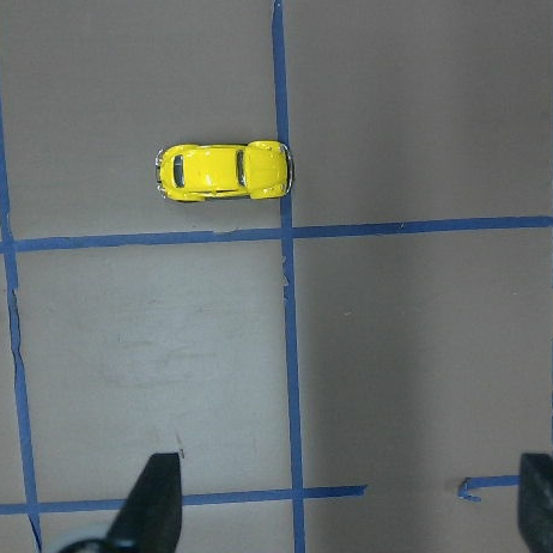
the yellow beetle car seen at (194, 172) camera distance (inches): 17.4
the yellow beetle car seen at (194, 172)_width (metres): 0.042
